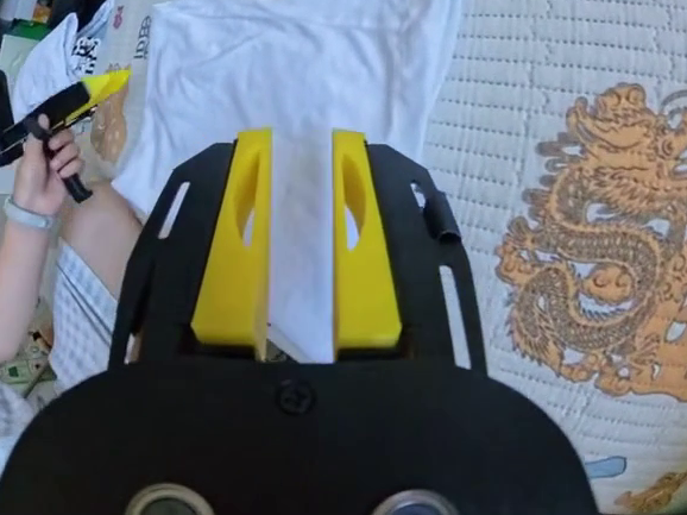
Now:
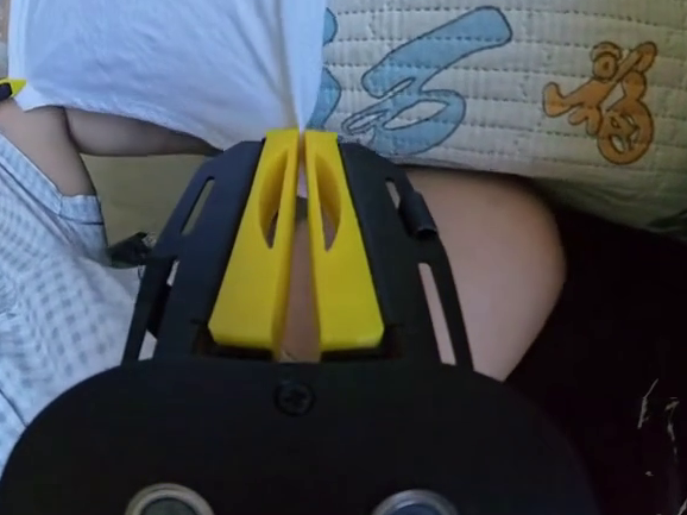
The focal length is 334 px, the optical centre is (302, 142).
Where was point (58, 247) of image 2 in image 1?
hidden
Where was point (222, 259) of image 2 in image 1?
on the gripper
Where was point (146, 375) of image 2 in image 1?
on the gripper
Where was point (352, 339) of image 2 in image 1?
on the gripper
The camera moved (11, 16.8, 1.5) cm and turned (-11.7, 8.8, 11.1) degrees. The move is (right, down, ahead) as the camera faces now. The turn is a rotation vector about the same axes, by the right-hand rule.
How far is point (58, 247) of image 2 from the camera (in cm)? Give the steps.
Same point in image 1: hidden, so can't triangulate
Depth ≈ 31.9 cm
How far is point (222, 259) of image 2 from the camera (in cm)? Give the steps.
Same point in image 1: it moves with the camera, so can't triangulate
Depth ≈ 7.3 cm
